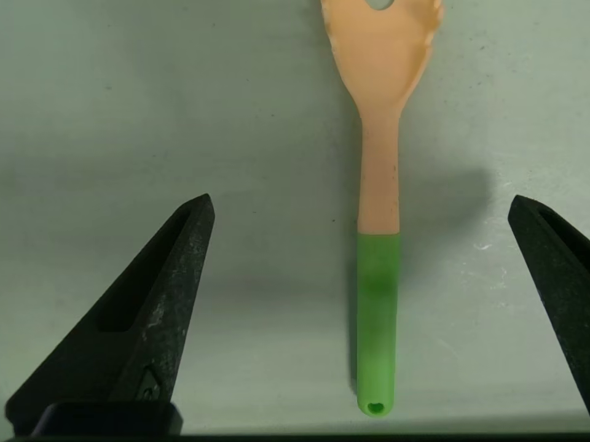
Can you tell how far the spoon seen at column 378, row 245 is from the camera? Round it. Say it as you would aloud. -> Thirteen centimetres.
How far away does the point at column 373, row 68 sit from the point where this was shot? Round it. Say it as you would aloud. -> Twelve centimetres.
